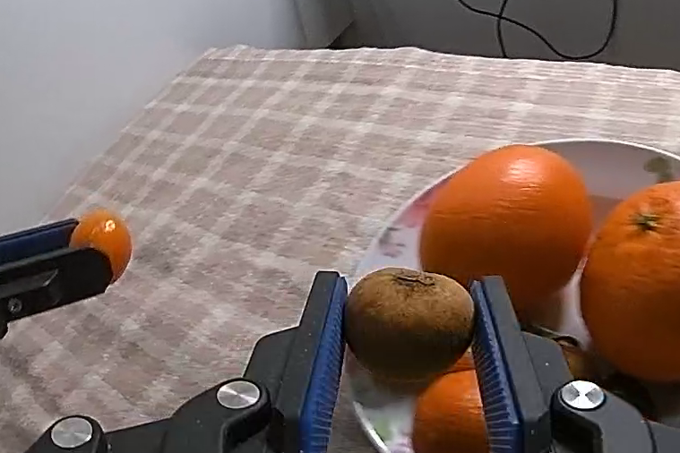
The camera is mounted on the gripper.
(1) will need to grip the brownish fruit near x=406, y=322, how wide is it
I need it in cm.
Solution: 2.6 centimeters
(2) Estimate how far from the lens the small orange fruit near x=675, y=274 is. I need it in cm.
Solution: 15.5 centimeters
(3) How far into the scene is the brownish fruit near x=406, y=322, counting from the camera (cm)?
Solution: 10.5 centimeters
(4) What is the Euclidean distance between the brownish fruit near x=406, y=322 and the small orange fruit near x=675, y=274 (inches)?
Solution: 3.9 inches
